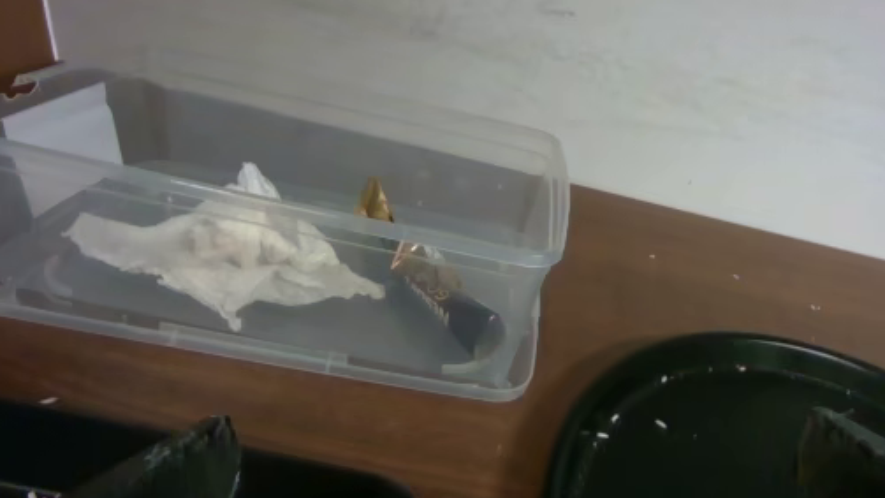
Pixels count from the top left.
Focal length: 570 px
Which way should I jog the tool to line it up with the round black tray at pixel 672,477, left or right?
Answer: right
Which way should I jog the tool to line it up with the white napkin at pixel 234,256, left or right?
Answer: left
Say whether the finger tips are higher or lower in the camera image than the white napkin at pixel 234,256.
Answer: lower
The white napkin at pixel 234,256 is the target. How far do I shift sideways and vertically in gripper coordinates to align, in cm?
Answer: 15.6 centimetres left and 7.0 centimetres down
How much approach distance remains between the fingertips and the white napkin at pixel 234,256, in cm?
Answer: about 20.1 centimetres
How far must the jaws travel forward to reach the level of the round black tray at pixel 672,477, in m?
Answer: about 0.153 metres
